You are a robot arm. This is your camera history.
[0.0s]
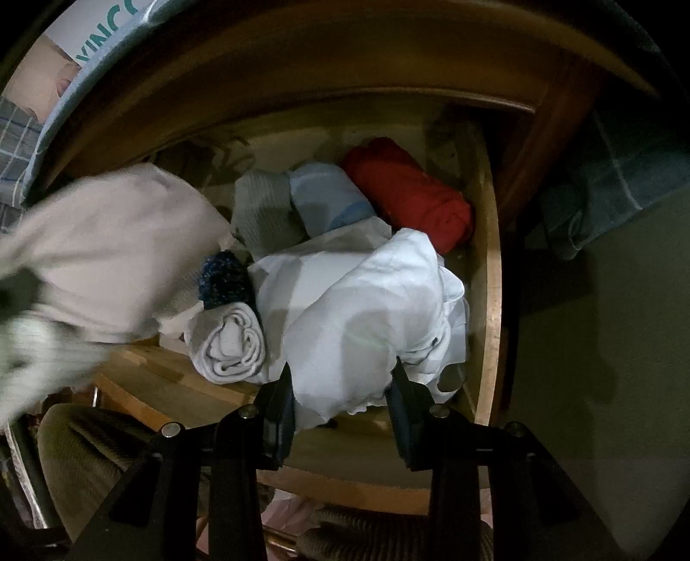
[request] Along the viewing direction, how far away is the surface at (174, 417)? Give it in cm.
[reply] The surface at (174, 417) sits 11.9 cm from the camera.
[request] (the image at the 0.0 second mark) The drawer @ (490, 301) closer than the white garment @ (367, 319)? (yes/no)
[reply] No.
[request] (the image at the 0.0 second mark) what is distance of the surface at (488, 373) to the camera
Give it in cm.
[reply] The surface at (488, 373) has a depth from the camera of 13.8 cm.
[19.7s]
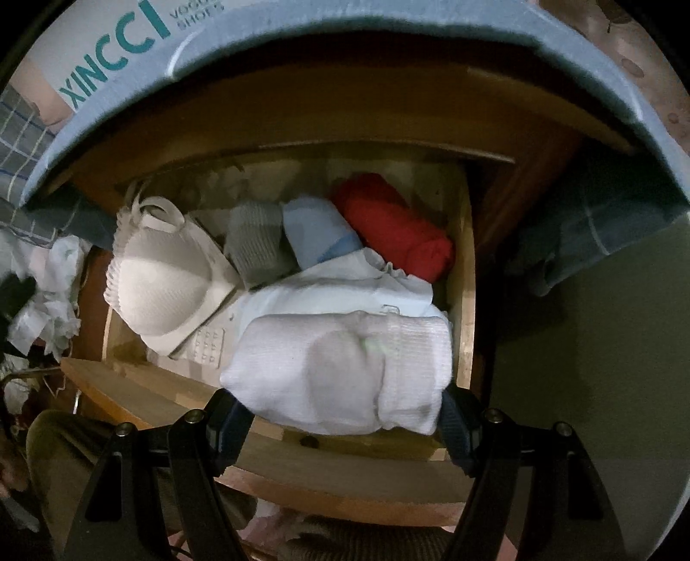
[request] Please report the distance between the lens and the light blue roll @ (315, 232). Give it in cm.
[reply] The distance from the camera to the light blue roll @ (315, 232) is 23.3 cm.
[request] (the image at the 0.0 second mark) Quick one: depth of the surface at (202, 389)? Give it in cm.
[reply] The estimated depth of the surface at (202, 389) from the camera is 17.7 cm.
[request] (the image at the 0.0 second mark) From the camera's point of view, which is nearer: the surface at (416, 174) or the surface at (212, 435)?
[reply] Of the surface at (416, 174) and the surface at (212, 435), the camera is closer to the surface at (212, 435).
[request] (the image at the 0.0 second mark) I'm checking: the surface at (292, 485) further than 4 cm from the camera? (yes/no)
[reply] Yes.
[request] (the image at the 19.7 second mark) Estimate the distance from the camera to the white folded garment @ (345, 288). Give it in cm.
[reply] Measured from the camera, the white folded garment @ (345, 288) is 20.1 cm away.
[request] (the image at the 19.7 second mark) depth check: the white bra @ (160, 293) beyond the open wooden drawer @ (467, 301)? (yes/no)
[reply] Yes.
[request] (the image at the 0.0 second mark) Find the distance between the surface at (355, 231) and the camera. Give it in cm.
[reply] From where the picture was taken, the surface at (355, 231) is about 19.8 cm away.
